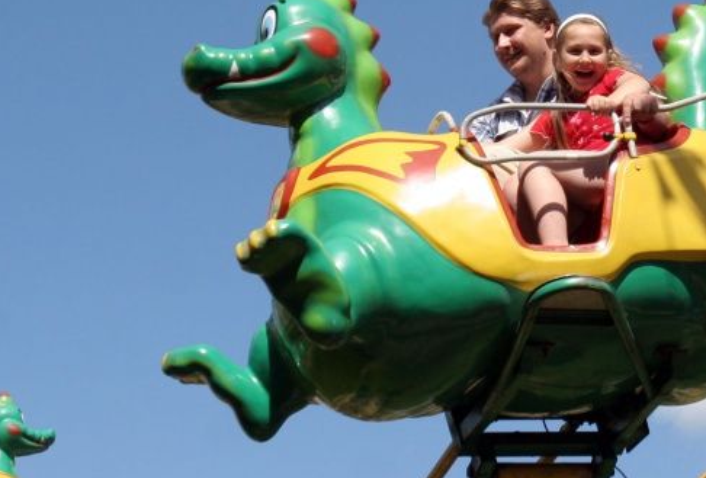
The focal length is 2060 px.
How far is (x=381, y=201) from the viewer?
222 inches

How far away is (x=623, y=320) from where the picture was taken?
5.53 metres

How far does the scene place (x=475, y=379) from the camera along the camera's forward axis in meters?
5.76

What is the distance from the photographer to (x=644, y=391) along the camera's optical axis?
594cm

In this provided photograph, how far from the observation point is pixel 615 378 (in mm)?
5839

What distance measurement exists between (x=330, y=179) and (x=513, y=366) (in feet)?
2.42

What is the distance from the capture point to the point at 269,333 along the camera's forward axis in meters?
5.88

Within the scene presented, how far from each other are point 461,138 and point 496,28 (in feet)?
2.81

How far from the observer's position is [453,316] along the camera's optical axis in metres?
5.50

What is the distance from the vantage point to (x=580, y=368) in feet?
18.9

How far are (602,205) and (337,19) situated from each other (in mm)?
1126

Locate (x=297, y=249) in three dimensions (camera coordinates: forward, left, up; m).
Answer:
(5.33, 0.14, -0.03)

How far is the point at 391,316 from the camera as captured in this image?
546 cm

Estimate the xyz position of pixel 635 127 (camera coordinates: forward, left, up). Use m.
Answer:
(5.80, -0.80, 0.32)

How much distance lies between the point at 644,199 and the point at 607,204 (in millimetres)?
101

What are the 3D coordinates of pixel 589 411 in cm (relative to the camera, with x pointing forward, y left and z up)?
(620, -71, -52)

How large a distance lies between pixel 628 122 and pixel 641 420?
0.95m

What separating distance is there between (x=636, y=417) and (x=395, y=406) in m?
0.80
